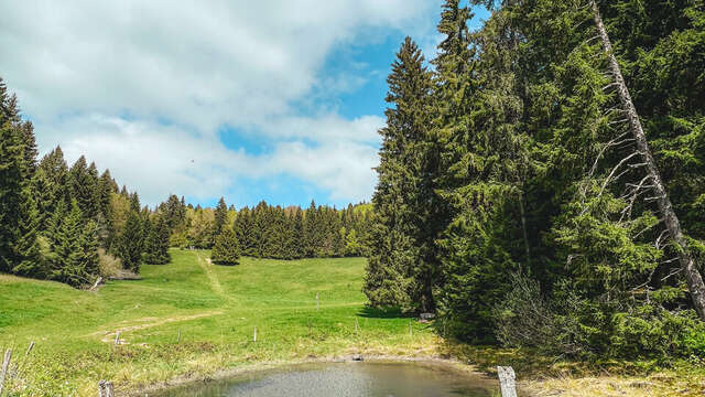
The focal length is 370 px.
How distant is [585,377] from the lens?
39.4ft

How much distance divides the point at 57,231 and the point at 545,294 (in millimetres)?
57417

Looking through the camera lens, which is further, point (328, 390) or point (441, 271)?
point (441, 271)

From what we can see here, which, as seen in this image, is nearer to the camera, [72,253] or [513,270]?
[513,270]

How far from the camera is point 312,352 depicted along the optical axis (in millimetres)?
23250

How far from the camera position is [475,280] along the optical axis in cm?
1952

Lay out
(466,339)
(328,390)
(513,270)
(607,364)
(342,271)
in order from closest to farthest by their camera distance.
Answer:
1. (607,364)
2. (328,390)
3. (513,270)
4. (466,339)
5. (342,271)

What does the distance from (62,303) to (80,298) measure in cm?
403

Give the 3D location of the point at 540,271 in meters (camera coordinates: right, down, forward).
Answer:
(8.70, 3.39, 16.97)

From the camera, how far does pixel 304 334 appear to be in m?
26.7

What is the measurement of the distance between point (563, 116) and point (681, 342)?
7.22 meters

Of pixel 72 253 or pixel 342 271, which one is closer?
pixel 72 253

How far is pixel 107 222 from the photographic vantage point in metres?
69.1

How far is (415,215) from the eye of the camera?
28.2m

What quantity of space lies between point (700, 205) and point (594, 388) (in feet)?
19.9

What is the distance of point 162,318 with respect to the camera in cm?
3559

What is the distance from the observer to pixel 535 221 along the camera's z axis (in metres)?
17.4

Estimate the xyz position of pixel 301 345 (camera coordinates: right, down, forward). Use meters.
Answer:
(-3.43, 9.84, 24.52)

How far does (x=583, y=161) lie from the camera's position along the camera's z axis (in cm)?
1215

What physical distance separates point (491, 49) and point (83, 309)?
43307mm

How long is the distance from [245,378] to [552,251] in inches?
618

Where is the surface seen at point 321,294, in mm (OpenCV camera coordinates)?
(-4848, 14885, 56562)

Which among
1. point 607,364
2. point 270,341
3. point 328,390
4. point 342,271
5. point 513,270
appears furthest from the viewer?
point 342,271
